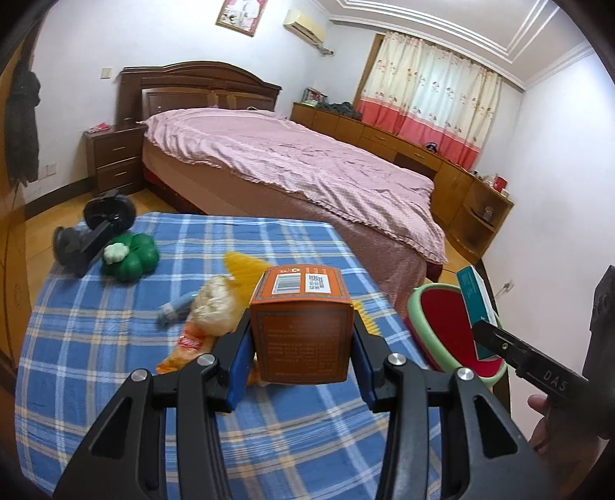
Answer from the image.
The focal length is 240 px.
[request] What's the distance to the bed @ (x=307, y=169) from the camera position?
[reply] Around 102.8cm
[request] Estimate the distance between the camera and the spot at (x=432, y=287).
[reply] Around 42.3cm
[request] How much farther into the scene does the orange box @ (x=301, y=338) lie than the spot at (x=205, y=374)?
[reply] Around 2.9cm
